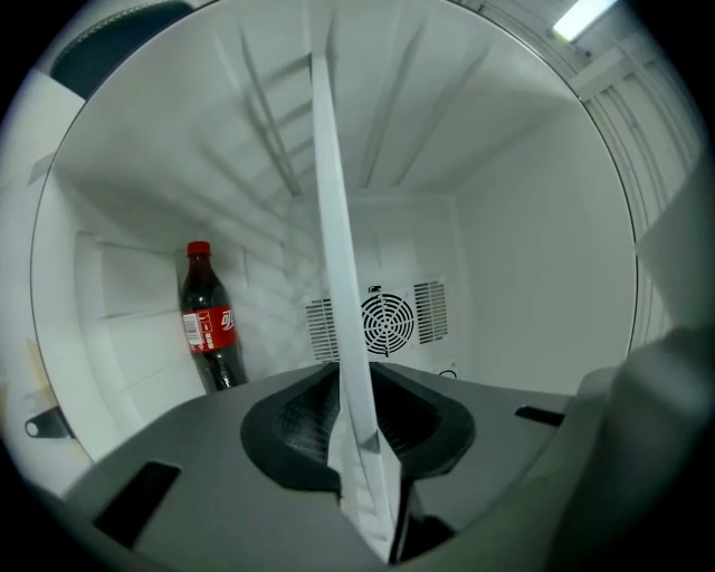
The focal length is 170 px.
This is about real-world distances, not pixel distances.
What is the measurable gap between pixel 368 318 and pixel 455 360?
0.524ft

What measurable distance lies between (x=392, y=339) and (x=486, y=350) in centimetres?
13.4

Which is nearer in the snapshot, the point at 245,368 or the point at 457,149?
the point at 457,149

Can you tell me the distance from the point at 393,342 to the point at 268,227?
21.9 centimetres

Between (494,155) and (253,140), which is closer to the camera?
(253,140)

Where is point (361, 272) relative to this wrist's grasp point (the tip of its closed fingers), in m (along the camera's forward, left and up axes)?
(0.096, 0.002, 0.068)

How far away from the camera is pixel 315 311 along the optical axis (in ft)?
0.68

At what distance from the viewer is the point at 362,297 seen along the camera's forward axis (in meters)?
0.20

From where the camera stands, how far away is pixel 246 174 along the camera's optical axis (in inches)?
4.70

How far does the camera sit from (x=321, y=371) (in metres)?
0.09

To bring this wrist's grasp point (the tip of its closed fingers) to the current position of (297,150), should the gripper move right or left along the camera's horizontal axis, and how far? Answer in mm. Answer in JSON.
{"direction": "left", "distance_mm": 54}

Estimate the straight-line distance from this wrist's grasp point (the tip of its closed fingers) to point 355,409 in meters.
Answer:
0.04

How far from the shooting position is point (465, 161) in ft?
0.44

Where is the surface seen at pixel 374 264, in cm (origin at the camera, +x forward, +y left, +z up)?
(20.8, -2.2, 2.5)

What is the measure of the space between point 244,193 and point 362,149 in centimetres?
12.8

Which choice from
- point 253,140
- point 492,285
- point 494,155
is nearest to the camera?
point 253,140

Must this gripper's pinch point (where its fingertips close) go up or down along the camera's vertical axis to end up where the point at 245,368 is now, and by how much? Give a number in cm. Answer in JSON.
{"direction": "down", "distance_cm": 6.0}

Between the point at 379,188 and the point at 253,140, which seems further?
the point at 379,188

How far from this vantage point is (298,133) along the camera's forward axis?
0.294ft

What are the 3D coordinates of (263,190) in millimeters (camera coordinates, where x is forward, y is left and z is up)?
(152, 99, 100)

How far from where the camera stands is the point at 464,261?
214 mm

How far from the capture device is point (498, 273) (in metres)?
0.16

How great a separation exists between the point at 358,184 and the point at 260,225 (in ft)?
0.43

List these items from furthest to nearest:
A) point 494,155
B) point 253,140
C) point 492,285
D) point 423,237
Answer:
1. point 423,237
2. point 492,285
3. point 494,155
4. point 253,140

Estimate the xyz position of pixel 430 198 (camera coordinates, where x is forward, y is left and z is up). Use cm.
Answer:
(21.3, -10.5, 12.2)

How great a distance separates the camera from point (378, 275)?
0.21m

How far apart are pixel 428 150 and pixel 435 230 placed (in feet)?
0.38
